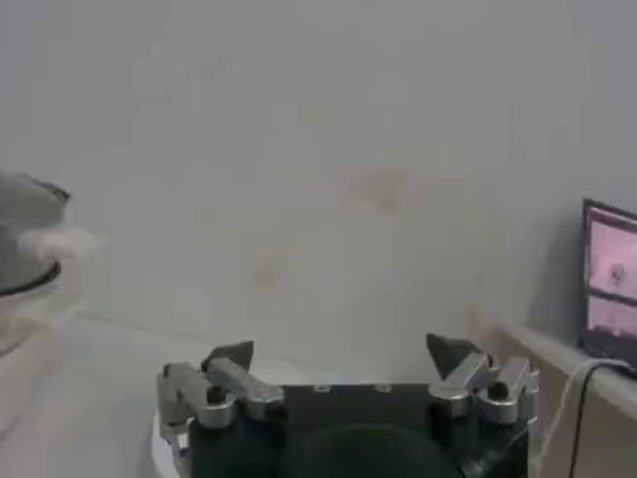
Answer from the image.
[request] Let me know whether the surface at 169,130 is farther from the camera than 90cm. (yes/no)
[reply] no
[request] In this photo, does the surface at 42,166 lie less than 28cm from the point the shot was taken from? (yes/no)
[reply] no
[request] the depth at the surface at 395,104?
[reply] about 67.7cm
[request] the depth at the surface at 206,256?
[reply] about 67.9cm
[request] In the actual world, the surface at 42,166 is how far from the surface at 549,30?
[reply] about 84.0cm
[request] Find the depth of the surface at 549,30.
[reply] about 69.1cm
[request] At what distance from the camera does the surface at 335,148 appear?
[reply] about 67.6cm
